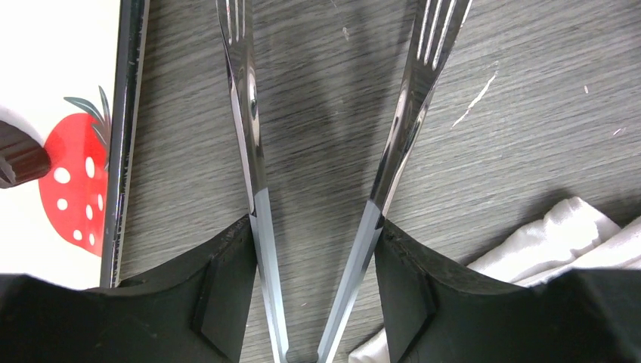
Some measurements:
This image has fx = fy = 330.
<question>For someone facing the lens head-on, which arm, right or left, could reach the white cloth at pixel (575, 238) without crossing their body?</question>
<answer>left</answer>
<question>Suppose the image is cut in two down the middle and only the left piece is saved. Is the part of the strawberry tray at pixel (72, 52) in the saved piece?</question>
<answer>yes</answer>
